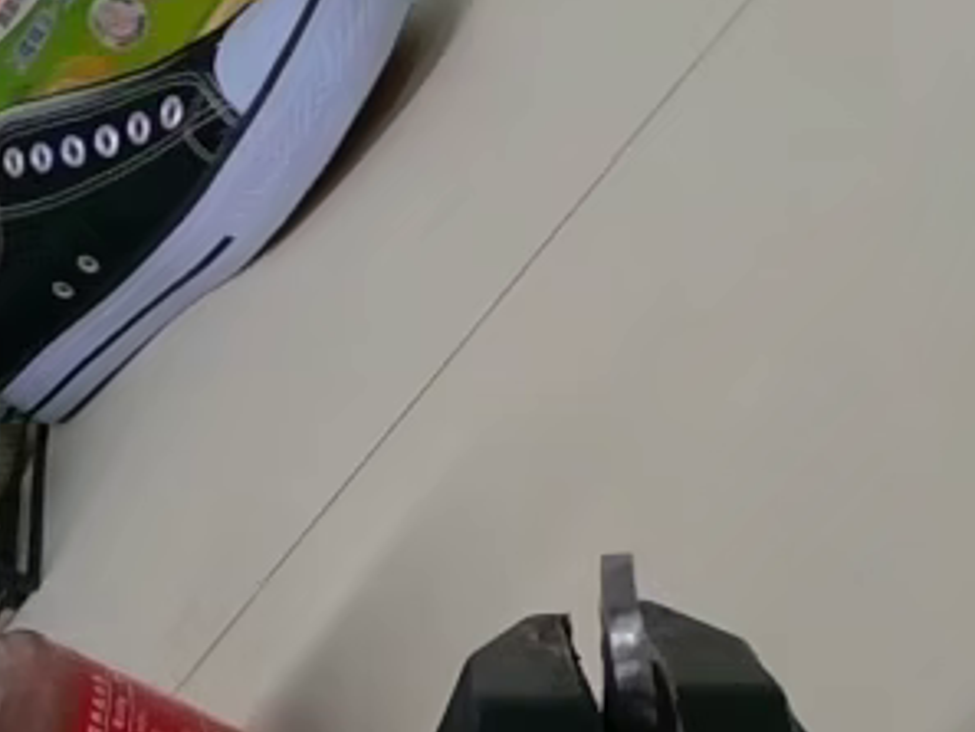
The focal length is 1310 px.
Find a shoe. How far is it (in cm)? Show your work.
Position in the image: (139, 185)
Endpoints: (114, 81), (258, 247)
Size in the image = √((258 - 114)² + (247 - 81)²) = 220 px
Real size ≈ 7.6 cm
Distance = focal length × real size / size in the image = 1310 × 7.6 / 220 = 45.3 cm
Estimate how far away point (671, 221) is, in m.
0.255
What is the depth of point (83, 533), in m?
0.459
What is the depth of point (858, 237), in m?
0.206
